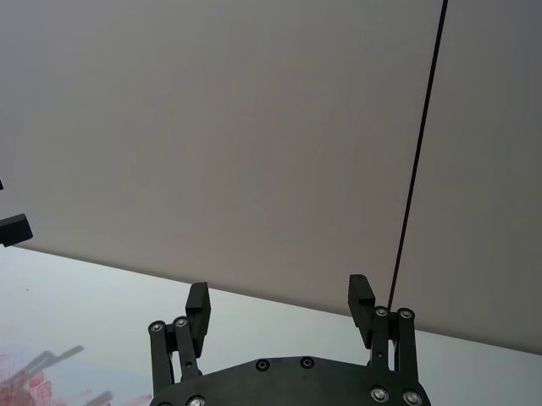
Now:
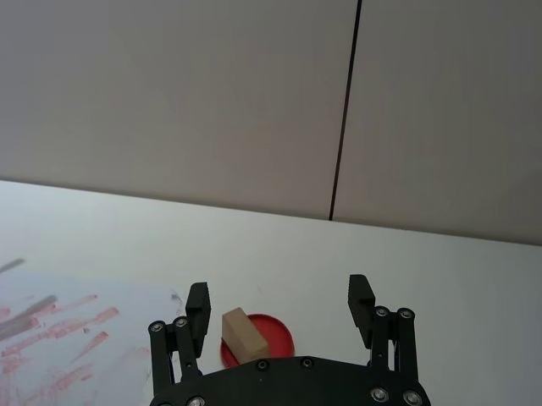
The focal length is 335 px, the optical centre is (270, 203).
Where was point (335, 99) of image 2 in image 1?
[396, 207]
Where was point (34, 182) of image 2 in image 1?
[92, 260]
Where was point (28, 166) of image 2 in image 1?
[90, 245]
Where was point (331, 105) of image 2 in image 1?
[392, 212]
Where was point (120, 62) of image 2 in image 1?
[190, 161]
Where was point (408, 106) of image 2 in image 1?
[473, 219]
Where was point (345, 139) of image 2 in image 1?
[406, 245]
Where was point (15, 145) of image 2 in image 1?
[82, 225]
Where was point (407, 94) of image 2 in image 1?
[472, 207]
